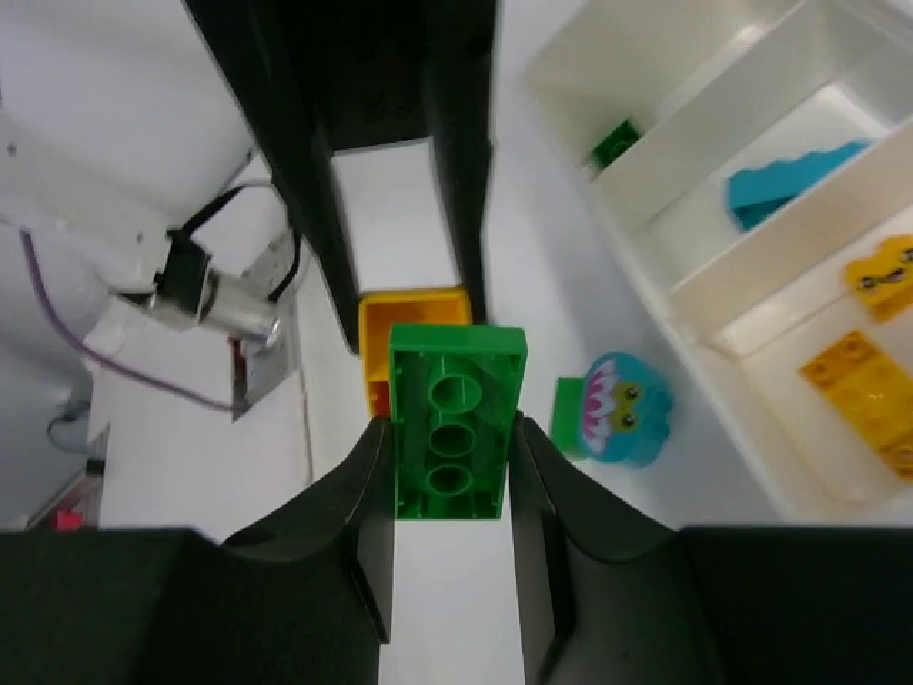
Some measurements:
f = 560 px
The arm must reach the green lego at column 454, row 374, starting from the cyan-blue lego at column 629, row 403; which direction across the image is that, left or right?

left

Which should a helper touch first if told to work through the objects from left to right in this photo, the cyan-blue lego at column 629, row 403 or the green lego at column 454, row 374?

the green lego

